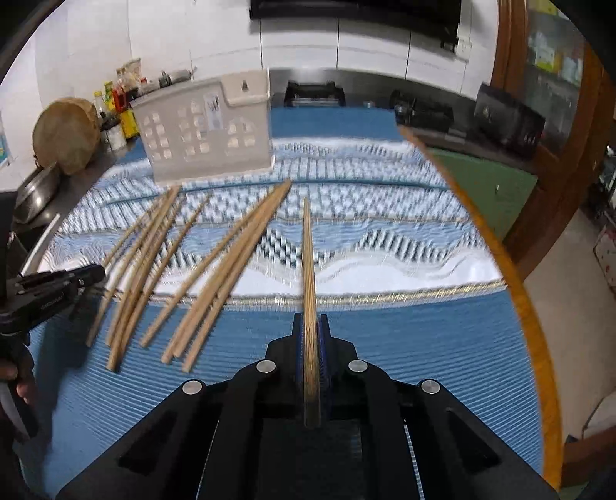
| depth reading for the point at 419,236 | 233 millimeters |
| closest between the point at 321,152 and the point at 452,255 | The point at 452,255 |
| excess range of the point at 264,216 relative to the point at 311,454 | 132 millimeters |
| depth to the point at 492,377 | 135 millimeters |
| range to the point at 438,364 | 150 millimeters |
| Distance (the point at 311,454, the point at 264,216) | 220 millimeters |
